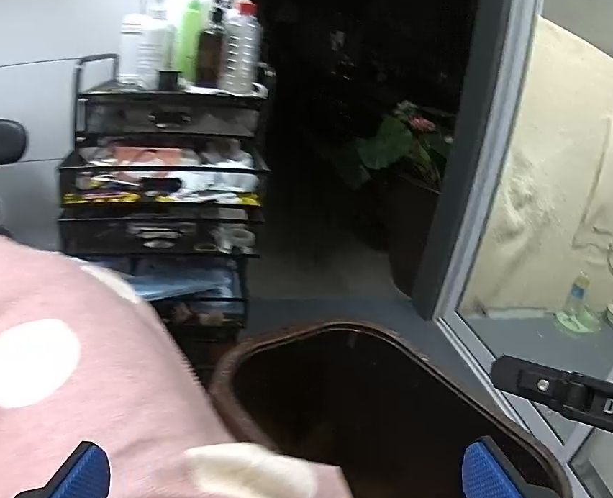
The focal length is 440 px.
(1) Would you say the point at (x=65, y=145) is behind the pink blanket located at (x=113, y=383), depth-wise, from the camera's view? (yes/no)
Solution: yes
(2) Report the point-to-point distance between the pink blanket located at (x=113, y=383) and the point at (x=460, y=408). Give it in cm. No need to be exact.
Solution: Straight line: 30 centimetres.
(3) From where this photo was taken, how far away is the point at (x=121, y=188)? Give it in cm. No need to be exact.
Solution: Looks like 65 centimetres.
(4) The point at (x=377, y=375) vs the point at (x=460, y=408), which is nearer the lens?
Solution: Should be the point at (x=460, y=408).
